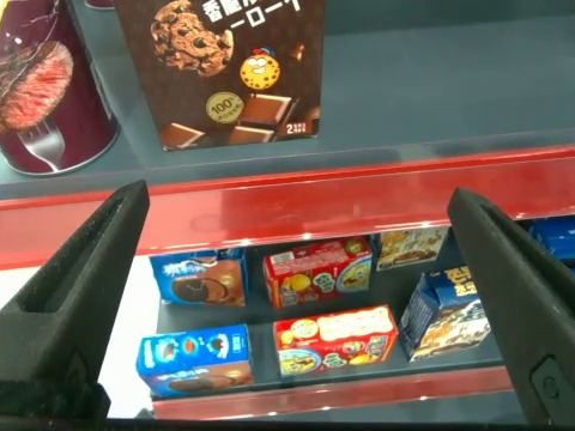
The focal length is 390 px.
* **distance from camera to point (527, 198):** 0.220 m
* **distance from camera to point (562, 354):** 0.079 m
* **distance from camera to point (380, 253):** 0.575 m
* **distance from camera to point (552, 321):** 0.081 m
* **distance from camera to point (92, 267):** 0.087 m
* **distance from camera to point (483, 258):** 0.108 m
